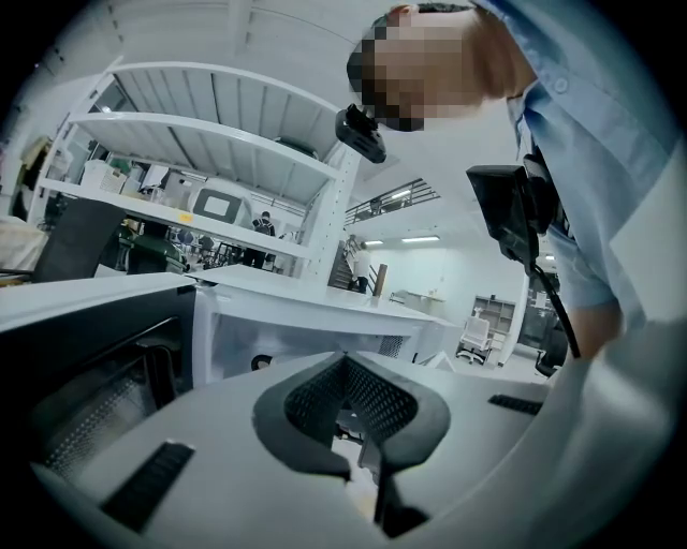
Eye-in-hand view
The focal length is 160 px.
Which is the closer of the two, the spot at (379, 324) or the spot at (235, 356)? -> the spot at (379, 324)
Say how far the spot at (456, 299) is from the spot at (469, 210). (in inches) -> 77.3 inches
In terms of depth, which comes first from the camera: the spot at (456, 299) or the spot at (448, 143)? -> the spot at (448, 143)
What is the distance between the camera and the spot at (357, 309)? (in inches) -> 7.8 inches
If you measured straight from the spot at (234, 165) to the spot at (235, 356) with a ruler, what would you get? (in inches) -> 42.0 inches
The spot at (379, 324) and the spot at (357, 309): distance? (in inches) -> 1.7 inches
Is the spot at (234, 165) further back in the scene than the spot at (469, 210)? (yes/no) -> no
